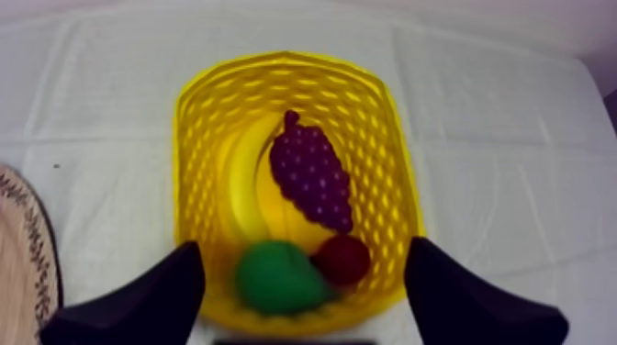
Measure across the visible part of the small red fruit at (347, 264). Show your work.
True size ≈ 4.5 cm
Edge pixels: (325, 242), (361, 278)
Size in the image = √((361 − 325)² + (278 − 242)²) = 51 px
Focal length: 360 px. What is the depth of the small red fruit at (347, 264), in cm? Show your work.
Depth = focal length × true size / size in the image = 360 × 4.5 / 51 = 31.8 cm
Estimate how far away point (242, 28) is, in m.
0.419
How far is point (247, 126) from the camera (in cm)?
34.8
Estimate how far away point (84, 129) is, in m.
0.336
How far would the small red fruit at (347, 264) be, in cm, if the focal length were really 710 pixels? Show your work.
Depth = focal length × true size / size in the image = 710 × 4.5 / 51 = 62.6 cm
